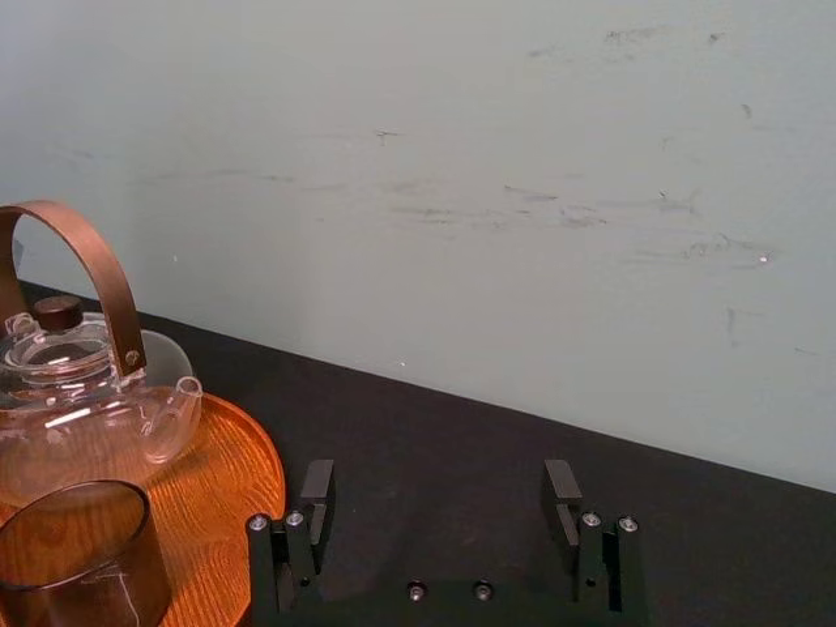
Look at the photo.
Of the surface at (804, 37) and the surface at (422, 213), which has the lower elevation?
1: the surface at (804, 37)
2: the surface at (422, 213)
2
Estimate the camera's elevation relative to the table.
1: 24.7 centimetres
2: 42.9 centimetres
1
